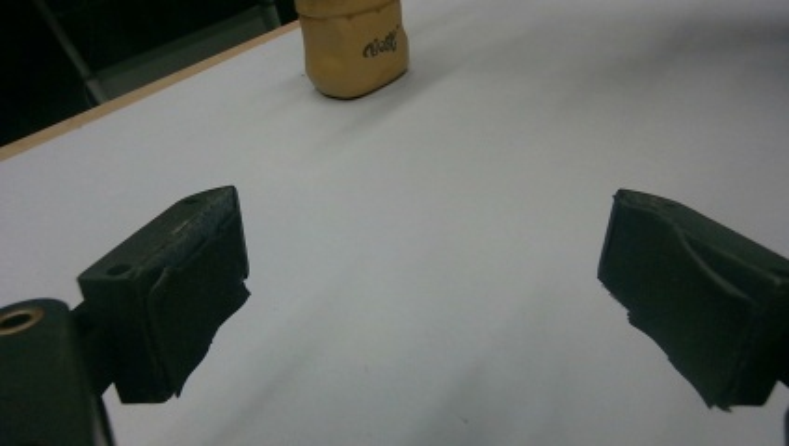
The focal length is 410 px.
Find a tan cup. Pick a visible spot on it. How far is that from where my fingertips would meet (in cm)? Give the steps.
Where the fingertips would meet: at (430, 230), depth ≈ 11.2 cm
Tan cup: at (352, 28), depth ≈ 28.0 cm
Forward = object depth - fingertip depth = 28.0 - 11.2 = 16.8 cm
Right of the fingertips ≈ -3.9 cm
Down from the fingertips ≈ -13.7 cm
Distance = √(forward² + right² + down²) = √(16.8² + (-3.9)² + (-13.7)²) = 22.0 cm
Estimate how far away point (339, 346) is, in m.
0.156
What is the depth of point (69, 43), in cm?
127.3
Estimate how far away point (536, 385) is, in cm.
13.5
